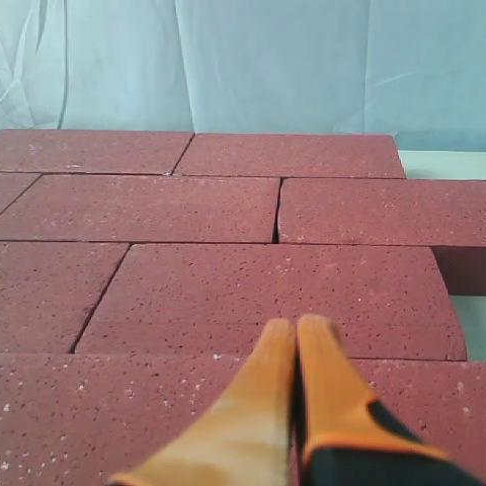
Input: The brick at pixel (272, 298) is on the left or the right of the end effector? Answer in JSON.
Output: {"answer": "left"}
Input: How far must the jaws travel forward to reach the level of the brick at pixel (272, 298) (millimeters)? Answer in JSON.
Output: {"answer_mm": 201}
